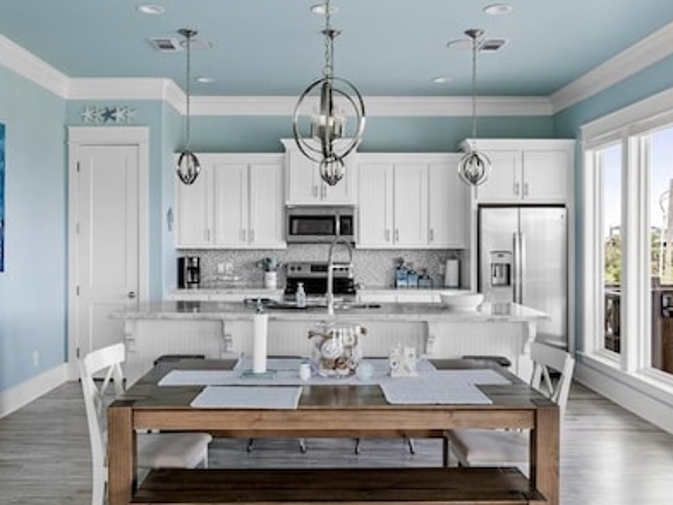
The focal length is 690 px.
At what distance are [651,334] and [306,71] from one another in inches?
139

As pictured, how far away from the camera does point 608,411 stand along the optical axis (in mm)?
5401

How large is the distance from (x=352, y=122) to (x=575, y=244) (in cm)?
251

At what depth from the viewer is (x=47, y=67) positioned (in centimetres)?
566

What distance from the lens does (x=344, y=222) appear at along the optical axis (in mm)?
6867

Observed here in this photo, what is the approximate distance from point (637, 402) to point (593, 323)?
3.65 ft

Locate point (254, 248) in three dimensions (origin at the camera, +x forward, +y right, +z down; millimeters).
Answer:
(6930, -830, -45)

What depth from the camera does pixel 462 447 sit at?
295 centimetres

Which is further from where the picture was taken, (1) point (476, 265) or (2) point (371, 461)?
(1) point (476, 265)

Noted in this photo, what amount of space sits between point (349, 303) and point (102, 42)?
2.62 meters

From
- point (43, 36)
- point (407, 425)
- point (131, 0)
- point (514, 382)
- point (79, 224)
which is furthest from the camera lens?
point (79, 224)

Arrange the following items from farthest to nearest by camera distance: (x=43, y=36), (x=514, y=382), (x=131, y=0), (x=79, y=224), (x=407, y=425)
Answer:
(x=79, y=224)
(x=43, y=36)
(x=131, y=0)
(x=514, y=382)
(x=407, y=425)

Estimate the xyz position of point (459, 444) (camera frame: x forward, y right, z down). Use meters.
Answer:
(3.00, 0.53, 0.83)

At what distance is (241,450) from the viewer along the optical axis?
14.2 ft

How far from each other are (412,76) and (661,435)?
349 cm

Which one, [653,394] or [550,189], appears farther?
[550,189]

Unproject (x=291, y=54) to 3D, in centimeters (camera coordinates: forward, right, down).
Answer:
(530, -36, -155)

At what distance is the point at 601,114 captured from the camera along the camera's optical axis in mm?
5957

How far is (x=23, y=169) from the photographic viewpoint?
5375 mm

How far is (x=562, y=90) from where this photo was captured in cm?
663

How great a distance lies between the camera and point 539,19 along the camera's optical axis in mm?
4476

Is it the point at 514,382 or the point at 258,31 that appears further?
the point at 258,31

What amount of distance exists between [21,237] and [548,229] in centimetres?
462
